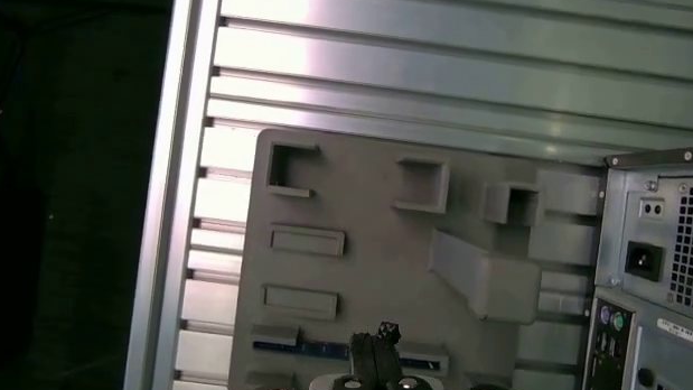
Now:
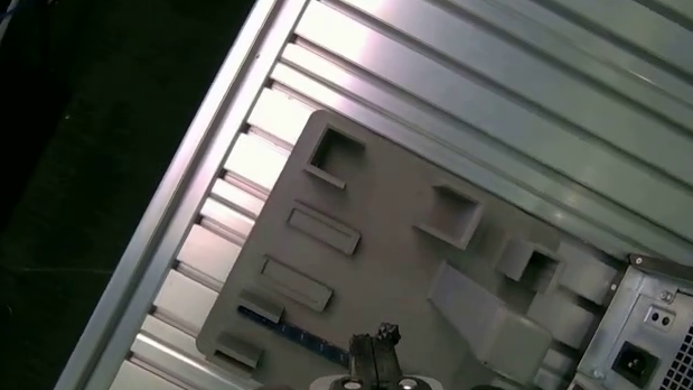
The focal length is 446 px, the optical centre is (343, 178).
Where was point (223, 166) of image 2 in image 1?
[193, 215]
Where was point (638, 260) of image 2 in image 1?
[614, 161]
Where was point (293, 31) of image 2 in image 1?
[213, 64]
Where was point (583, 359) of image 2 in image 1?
[597, 272]
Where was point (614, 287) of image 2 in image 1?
[602, 194]
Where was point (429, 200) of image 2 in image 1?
[397, 177]
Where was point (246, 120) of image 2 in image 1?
[199, 164]
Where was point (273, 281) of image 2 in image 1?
[279, 307]
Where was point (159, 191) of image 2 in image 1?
[142, 260]
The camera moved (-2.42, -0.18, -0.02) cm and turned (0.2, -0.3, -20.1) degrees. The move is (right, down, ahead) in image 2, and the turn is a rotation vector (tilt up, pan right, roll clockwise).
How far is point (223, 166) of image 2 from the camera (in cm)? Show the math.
Match in image 1: (193, 215)
Lens distortion: small
Without the rotation = (193, 215) rotated by (-0.2, 0.3, 20.1) degrees = (192, 163)
Parallax in x = 192 - 223 = -31 px
Pixels from centre = 192 - 343 = -151 px
Depth = (focal length * move right - pixels from centre * move ahead) / parallax = (446 * (-2.42) - (-151) * (-0.02)) / (-31) = (-1079.32 - 3.02) / (-31) = -1082.34 / (-31) = 34.9 cm
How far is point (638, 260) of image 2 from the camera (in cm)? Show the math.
Match in image 1: (614, 161)
Lens distortion: small
Without the rotation = (614, 161) rotated by (-0.2, 0.3, 20.1) degrees = (606, 257)
Parallax in x = 606 - 638 = -32 px
Pixels from centre = 606 - 343 = 263 px
Depth = (focal length * move right - pixels from centre * move ahead) / parallax = (446 * (-2.42) - 263 * (-0.02)) / (-32) = (-1079.32 - (-5.26)) / (-32) = -1074.06 / (-32) = 33.6 cm
